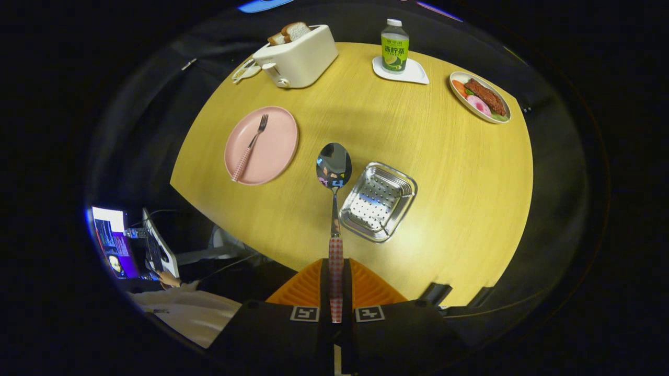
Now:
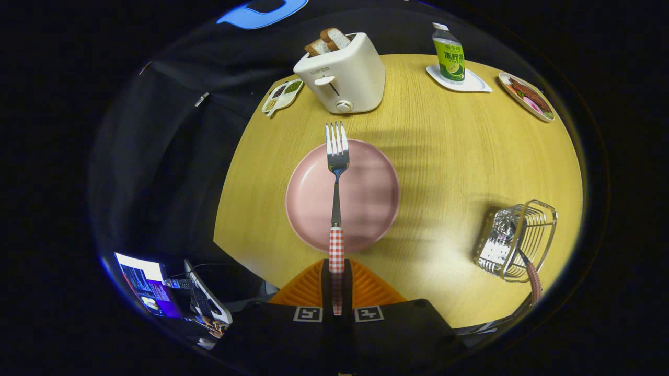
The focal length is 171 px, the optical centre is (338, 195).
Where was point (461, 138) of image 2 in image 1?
[363, 116]
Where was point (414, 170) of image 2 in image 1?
[314, 135]
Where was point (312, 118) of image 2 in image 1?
[264, 87]
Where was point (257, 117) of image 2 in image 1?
[227, 82]
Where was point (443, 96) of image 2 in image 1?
[371, 82]
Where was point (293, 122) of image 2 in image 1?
[250, 90]
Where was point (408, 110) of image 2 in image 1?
[333, 90]
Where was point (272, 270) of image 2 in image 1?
[208, 204]
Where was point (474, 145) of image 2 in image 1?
[373, 122]
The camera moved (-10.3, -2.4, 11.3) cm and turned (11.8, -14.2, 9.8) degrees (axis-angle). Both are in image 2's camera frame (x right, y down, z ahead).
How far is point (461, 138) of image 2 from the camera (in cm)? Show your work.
Same point in image 1: (363, 116)
Lens distortion: too large to triangulate
Estimated depth ≈ 22.3 cm
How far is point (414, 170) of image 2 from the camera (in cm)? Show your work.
Same point in image 1: (314, 135)
Lens distortion: too large to triangulate
Estimated depth ≈ 25.2 cm
